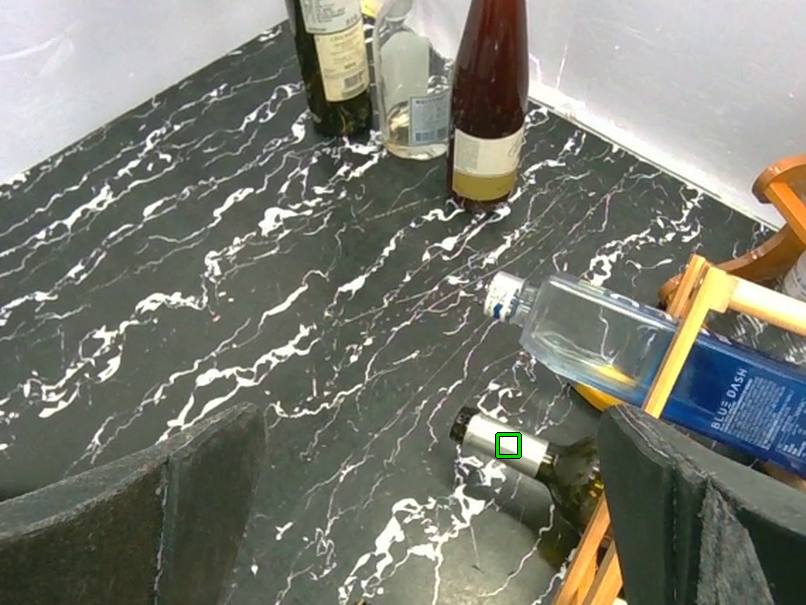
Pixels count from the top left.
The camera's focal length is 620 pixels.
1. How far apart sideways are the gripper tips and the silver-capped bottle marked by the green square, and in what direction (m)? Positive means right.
0.040
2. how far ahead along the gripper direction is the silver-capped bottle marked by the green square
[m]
0.142
